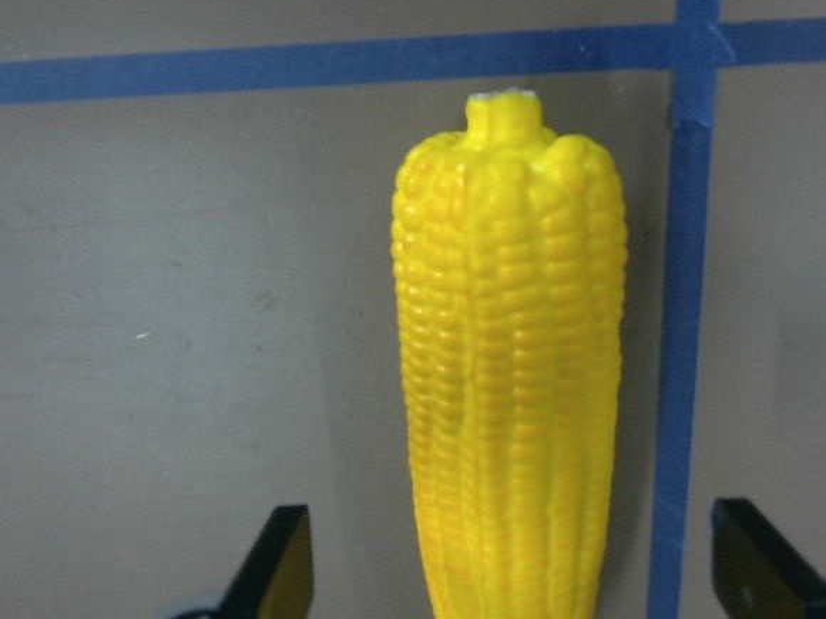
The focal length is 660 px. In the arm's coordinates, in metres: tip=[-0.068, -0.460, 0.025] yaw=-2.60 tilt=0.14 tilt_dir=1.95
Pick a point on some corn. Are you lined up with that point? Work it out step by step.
Corn: pixel (510, 363)
Spot straight below the gripper: (507, 517)
Error right in the image: about 0.000 m
Error up in the image: about 0.048 m
Image right, in the arm's axes = (cos(yaw), sin(yaw)) = (cos(-2.60), sin(-2.60)) = (-0.857, -0.516)
Image up, in the arm's axes = (-sin(yaw), cos(yaw)) = (0.516, -0.857)
Move = error right * image right + error up * image up = 0.000 * (-0.857, -0.516) + 0.048 * (0.516, -0.857) = (0.025, -0.041) m
Target = tip + move = (-0.068, -0.460) + (0.025, -0.041) = (-0.043, -0.501) m
Length of the move = sqrt(0.025^2 + (-0.041)^2) = 0.048 m
Lined up (within 0.02 m)? 0.048 >= 0.02, so no
